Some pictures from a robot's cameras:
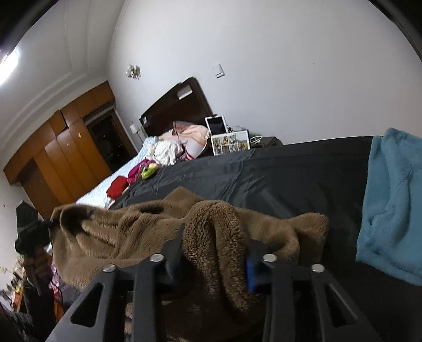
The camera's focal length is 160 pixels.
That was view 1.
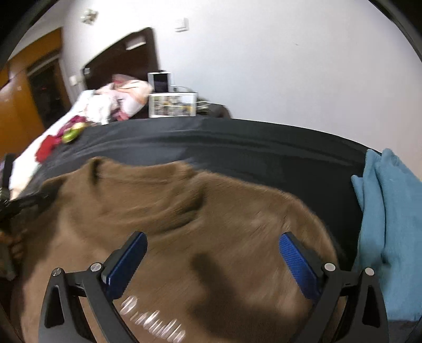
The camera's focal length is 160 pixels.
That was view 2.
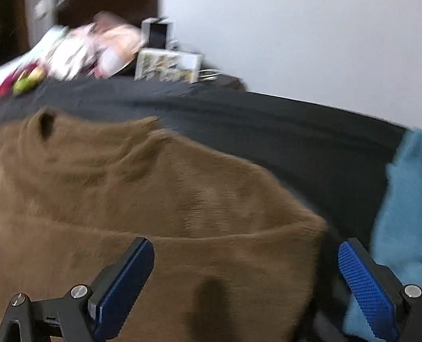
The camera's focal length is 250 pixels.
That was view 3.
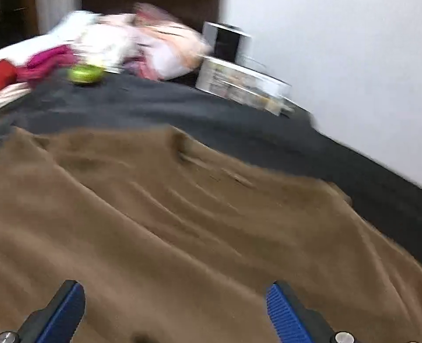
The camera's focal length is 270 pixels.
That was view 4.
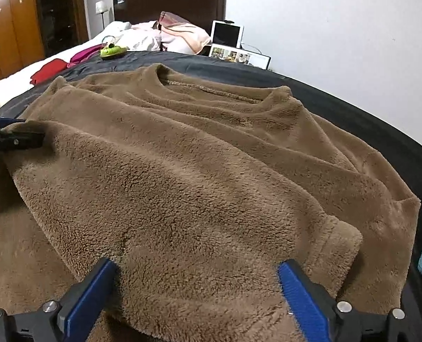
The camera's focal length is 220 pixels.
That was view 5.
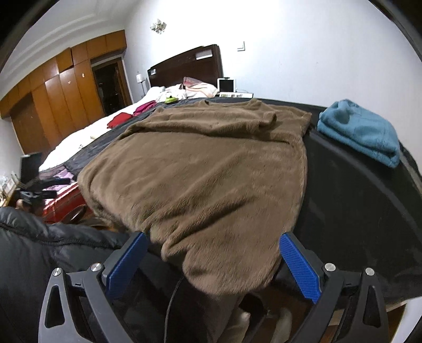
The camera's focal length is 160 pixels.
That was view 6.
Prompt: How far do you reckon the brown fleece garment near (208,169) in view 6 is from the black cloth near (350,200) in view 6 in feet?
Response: 0.7 ft

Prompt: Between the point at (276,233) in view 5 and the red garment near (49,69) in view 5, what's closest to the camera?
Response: the point at (276,233) in view 5

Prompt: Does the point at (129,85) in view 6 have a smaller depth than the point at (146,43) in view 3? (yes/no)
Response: no

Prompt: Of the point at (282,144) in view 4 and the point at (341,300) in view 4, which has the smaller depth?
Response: the point at (341,300) in view 4

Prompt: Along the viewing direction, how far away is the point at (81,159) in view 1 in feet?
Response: 8.5 ft

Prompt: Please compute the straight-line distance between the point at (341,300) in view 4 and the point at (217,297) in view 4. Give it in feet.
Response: 0.4 ft

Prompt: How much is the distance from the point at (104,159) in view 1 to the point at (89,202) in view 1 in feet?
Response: 6.3 ft

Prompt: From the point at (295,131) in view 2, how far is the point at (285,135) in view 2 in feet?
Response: 0.1 ft

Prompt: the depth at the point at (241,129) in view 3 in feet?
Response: 1.0 ft

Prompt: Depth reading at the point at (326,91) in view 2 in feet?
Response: 1.6 ft

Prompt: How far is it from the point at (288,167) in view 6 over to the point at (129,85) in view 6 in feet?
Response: 14.7 ft

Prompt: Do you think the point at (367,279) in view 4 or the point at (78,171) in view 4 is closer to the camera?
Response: the point at (367,279) in view 4

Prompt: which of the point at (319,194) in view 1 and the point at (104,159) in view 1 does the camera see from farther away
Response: the point at (104,159) in view 1

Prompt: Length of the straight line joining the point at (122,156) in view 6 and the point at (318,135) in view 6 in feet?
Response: 1.5 ft

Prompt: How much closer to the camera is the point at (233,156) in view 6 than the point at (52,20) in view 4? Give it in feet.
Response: 7.5 ft

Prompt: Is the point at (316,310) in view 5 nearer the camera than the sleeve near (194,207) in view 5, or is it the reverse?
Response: the point at (316,310) in view 5

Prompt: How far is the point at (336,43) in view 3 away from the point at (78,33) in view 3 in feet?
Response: 5.3 ft

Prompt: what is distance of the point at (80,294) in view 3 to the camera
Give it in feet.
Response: 0.2 ft

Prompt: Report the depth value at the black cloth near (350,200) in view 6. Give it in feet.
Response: 0.5 ft

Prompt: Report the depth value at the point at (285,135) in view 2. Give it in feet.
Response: 0.9 ft

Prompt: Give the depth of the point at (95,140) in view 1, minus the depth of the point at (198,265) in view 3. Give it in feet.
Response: 9.5 ft

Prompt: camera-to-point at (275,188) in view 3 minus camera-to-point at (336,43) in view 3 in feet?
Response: -1.5 ft

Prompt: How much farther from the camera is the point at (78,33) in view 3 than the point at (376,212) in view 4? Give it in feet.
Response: 3.4 ft

